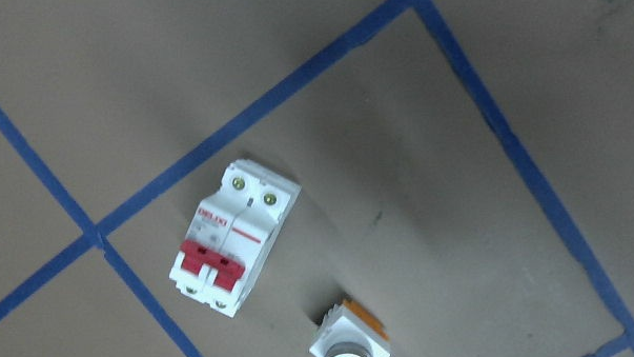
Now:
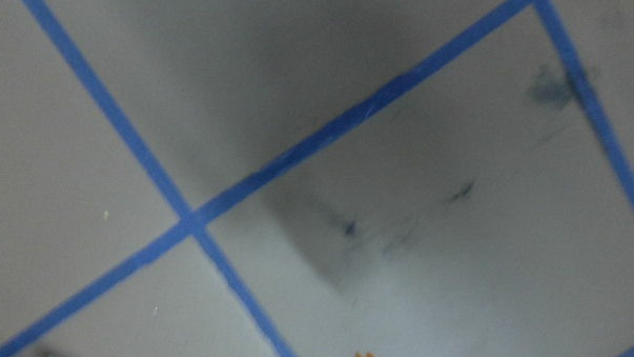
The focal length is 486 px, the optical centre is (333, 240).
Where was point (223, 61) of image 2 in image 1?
out of view
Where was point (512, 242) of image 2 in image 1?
out of view
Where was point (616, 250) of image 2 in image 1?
out of view
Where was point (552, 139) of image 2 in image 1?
out of view
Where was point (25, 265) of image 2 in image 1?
[228, 48]
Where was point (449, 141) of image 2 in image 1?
out of view
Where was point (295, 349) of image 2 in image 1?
[525, 145]
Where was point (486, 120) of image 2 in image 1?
out of view
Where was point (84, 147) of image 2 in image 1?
out of view
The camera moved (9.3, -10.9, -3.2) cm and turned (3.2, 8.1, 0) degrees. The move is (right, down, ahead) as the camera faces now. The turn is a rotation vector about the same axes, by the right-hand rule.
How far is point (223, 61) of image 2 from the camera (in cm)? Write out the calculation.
Same point in image 1: out of view, so can't triangulate
Depth by eye ≈ 28.1 cm
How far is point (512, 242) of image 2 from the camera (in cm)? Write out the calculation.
Same point in image 1: out of view, so can't triangulate
Depth by eye ≈ 31.1 cm
